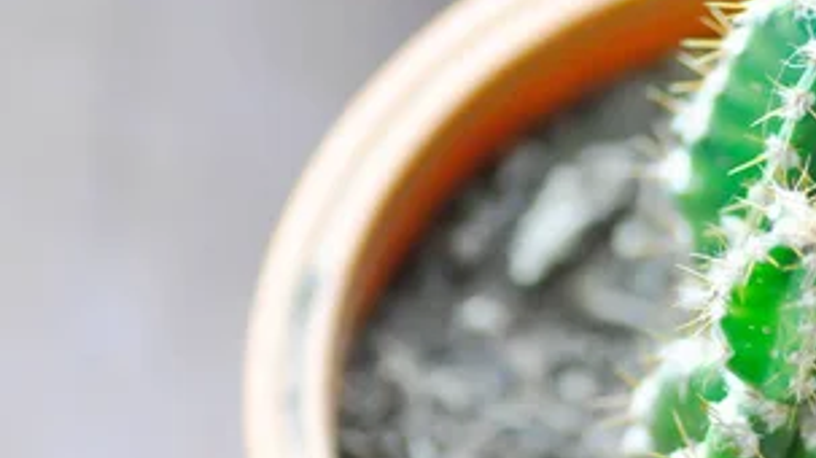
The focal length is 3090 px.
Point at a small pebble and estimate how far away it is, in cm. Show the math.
Position in the image: (569, 211)
Opposite edges: (510, 278), (626, 149)
Span in the image = √((626 − 510)² + (278 − 149)²) = 173 px
Physical span ≈ 1.9 cm
Distance from the camera = focal length × physical span ÷ span in the image = 3090 × 1.9 ÷ 173 = 33.9 cm
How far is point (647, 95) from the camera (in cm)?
34.8
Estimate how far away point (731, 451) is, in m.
0.267
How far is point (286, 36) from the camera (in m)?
0.442
